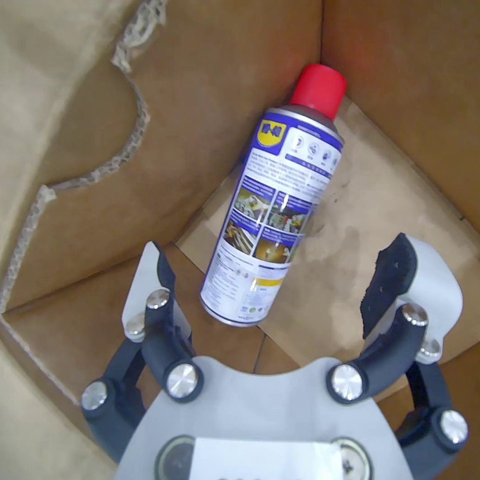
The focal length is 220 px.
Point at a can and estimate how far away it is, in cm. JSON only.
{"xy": [268, 213], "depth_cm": 14.5}
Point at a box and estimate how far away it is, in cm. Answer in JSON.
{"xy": [445, 113], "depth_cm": 10.0}
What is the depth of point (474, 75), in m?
0.071
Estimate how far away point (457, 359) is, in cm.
20.4
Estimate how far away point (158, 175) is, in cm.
11.9
